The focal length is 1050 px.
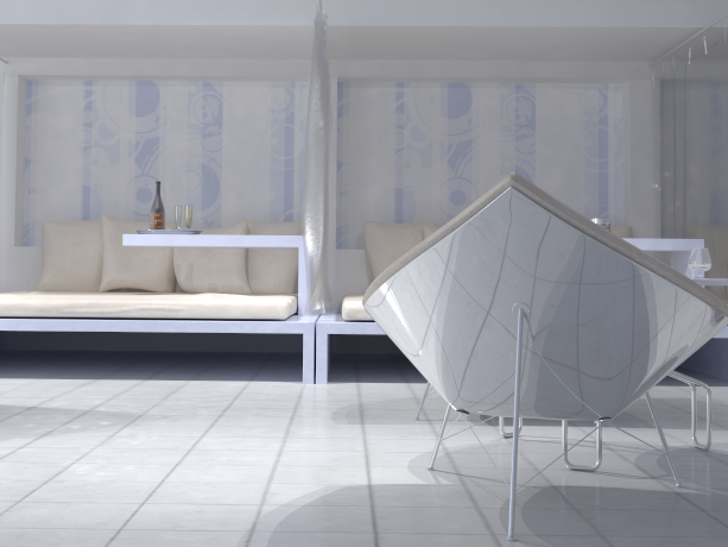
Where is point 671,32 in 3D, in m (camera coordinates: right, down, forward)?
(1.85, -1.45, 6.34)

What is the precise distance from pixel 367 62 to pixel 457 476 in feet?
15.6

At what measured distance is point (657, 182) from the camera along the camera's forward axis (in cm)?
701

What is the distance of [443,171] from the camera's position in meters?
7.38

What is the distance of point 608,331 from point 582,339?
0.19 ft

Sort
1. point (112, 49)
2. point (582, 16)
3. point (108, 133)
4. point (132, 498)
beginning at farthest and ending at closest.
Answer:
point (108, 133) → point (112, 49) → point (582, 16) → point (132, 498)

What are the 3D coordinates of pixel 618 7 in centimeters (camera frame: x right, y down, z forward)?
(150, -156, 619)

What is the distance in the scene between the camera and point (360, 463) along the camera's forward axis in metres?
3.04

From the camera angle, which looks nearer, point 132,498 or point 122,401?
point 132,498

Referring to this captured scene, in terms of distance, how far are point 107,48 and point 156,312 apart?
2.43 metres

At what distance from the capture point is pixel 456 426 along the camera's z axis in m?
3.80

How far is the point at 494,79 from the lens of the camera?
7240 millimetres

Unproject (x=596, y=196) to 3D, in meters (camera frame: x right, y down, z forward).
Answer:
(1.62, -0.54, 7.40)

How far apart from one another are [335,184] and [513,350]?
486 centimetres

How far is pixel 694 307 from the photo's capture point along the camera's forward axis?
2343mm

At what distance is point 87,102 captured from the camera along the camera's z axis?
7.34m

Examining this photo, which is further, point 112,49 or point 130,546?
point 112,49

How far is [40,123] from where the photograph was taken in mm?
7330

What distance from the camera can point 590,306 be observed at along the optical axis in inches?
90.7

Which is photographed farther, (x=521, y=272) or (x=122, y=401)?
(x=122, y=401)

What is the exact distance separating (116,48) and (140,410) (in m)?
3.46

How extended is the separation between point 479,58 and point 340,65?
946 mm

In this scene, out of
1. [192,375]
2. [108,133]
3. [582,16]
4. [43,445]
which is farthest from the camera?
[108,133]
